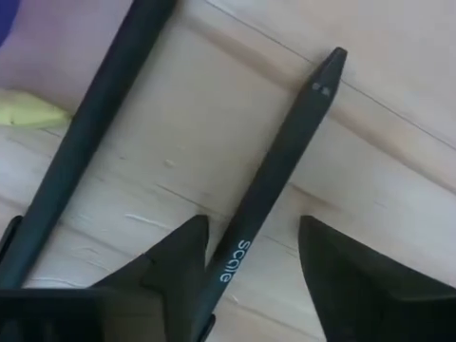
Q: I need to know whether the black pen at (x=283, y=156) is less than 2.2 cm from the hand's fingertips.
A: No
